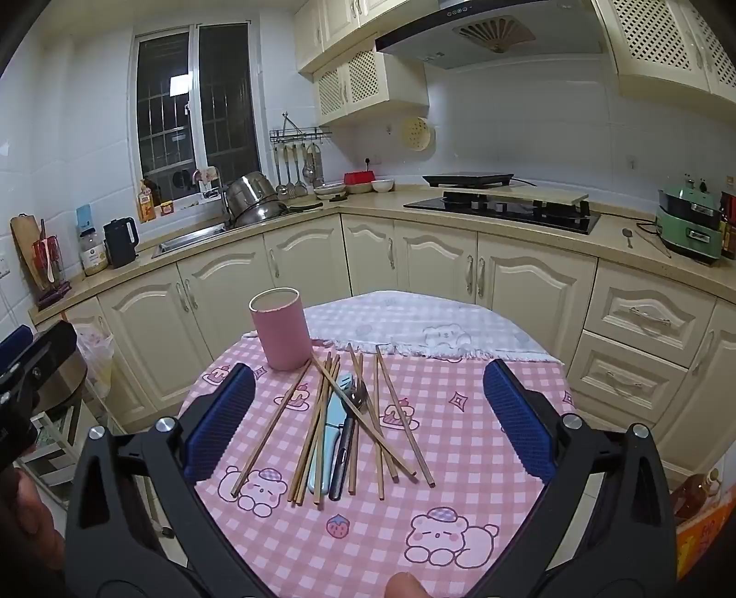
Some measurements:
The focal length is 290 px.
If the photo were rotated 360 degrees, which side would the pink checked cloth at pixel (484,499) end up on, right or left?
right
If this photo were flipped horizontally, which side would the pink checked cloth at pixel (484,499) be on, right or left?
left
